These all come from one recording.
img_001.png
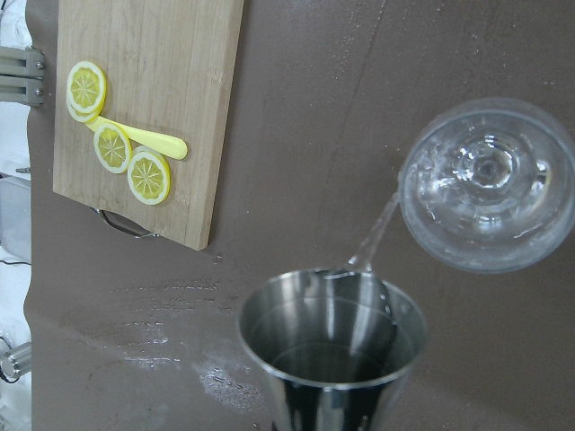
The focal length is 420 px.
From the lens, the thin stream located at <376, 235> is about thirty-eight centimetres away.
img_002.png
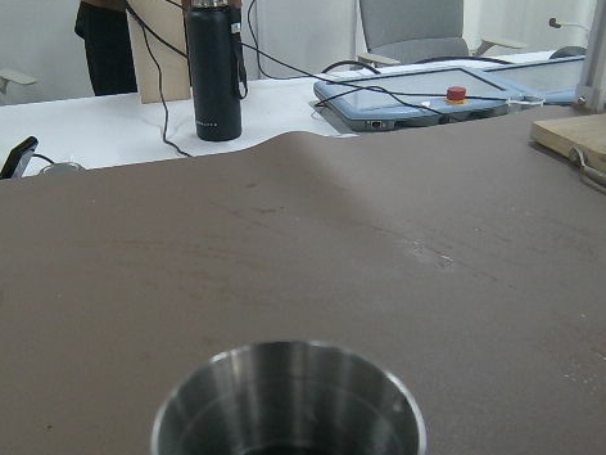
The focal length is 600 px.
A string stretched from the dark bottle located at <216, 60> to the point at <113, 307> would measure fifty-nine centimetres.
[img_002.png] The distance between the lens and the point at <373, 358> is thirty centimetres.
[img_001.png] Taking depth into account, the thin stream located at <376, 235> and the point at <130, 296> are thirty-four centimetres apart.
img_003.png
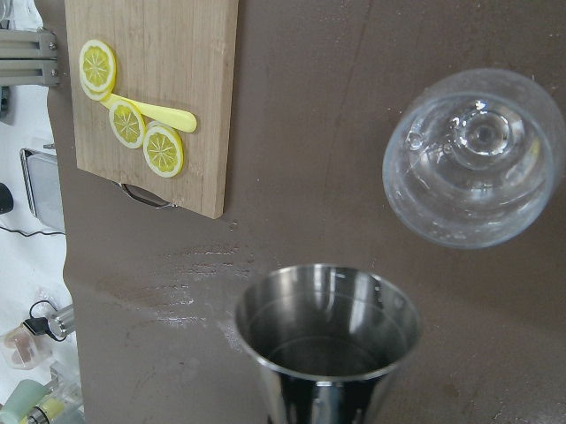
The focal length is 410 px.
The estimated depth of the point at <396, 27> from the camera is thirty-three centimetres.
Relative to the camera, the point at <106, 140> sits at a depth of fifty-two centimetres.
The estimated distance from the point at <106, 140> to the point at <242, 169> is twenty centimetres.
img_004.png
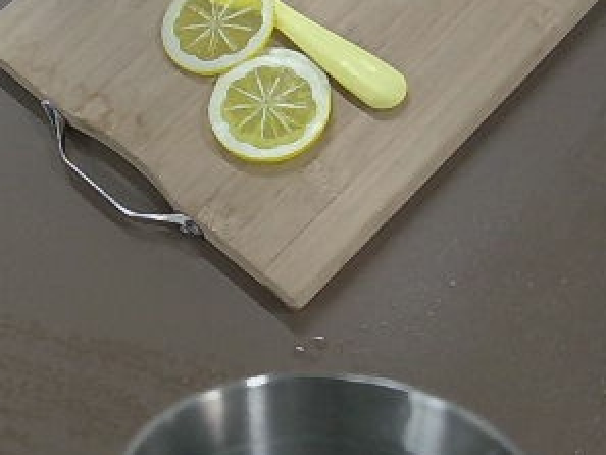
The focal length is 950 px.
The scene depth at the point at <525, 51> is forty-six centimetres.
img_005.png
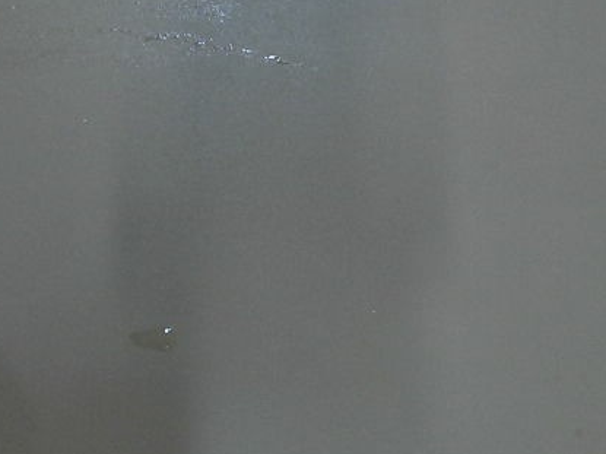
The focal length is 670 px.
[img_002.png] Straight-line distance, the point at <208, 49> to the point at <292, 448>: seventy-nine centimetres.
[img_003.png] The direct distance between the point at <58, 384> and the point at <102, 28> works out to eighty-five centimetres.
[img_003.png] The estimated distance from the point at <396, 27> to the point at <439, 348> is thirty centimetres.
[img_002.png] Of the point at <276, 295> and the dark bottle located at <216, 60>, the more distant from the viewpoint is the dark bottle located at <216, 60>.
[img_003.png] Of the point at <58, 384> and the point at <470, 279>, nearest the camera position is the point at <470, 279>.
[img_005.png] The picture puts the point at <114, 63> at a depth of thirty-five centimetres.
